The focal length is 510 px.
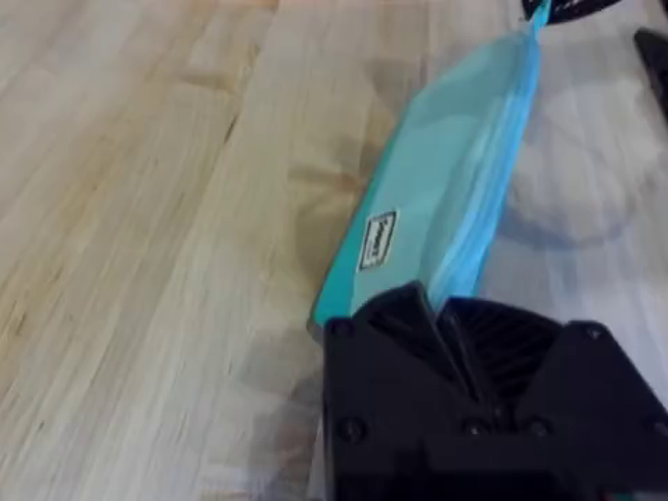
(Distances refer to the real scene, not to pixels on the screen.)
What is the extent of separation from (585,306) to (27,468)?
1.037 feet

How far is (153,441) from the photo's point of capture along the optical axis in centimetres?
21.7

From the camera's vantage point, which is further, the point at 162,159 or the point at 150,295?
the point at 162,159

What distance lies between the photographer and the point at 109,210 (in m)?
0.28

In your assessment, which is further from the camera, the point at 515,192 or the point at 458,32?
the point at 458,32

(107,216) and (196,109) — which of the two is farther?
(196,109)

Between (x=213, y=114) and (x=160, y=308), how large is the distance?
150 mm

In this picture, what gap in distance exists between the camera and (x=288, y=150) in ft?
1.11

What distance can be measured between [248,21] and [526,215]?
26.7 cm

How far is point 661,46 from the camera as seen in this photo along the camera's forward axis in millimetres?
583

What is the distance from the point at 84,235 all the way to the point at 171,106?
11.6 cm

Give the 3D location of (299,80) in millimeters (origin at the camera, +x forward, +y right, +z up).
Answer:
(386, -26, 129)

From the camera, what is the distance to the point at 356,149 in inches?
14.08

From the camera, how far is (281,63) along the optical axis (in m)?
0.39

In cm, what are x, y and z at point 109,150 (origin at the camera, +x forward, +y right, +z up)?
(30.1, -13.5, 6.0)

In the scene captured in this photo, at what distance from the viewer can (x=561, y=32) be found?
55.6cm

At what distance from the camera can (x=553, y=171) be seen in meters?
0.41
